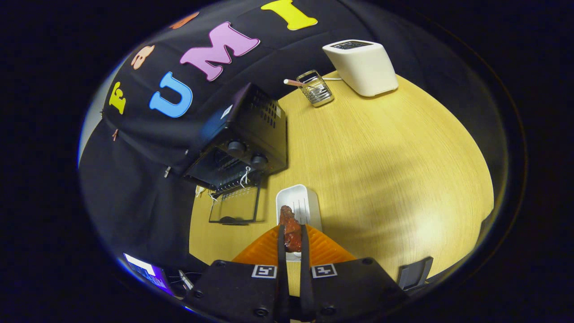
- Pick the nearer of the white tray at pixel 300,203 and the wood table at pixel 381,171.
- the wood table
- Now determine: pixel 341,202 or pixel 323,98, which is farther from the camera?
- pixel 323,98
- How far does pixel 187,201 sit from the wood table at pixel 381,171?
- 126.2 centimetres
